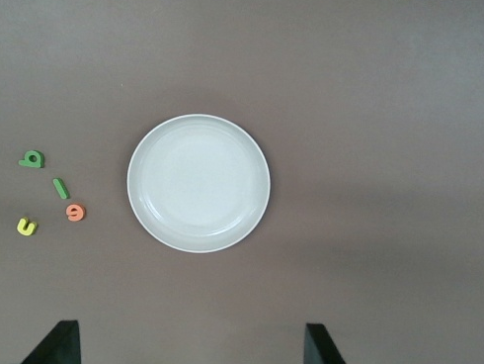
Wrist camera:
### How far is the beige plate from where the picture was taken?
approximately 55.2 centimetres

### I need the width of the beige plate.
approximately 20.4 centimetres

